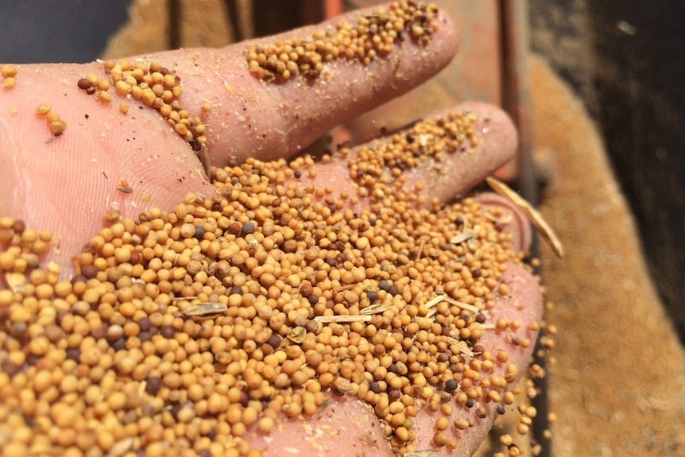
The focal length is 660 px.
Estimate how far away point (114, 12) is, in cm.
19.4
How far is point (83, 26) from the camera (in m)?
0.19
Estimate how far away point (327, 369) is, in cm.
10.6
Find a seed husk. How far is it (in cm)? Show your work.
Location: (528, 214)
Edge pixels: (491, 176), (563, 256)
Span in pixels = √((563 − 491)² + (256 − 176)²) = 108 px
Physical span ≈ 2.4 cm
Depth = focal length × physical span ÷ span in pixels = 660 × 2.4 ÷ 108 = 14.7 cm
